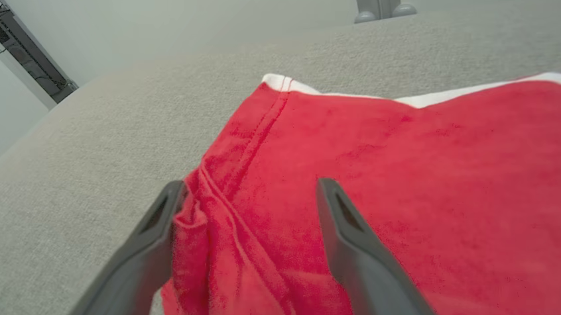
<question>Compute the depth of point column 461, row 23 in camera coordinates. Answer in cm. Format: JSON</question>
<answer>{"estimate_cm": 27.9}</answer>
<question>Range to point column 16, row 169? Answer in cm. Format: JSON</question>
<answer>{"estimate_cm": 35.8}</answer>
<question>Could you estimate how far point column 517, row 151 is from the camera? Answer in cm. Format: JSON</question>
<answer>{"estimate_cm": 13.0}</answer>
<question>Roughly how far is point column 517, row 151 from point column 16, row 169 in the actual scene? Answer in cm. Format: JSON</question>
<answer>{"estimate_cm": 46.7}</answer>
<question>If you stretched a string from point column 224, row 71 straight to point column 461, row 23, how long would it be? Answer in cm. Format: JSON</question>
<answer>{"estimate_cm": 21.5}</answer>
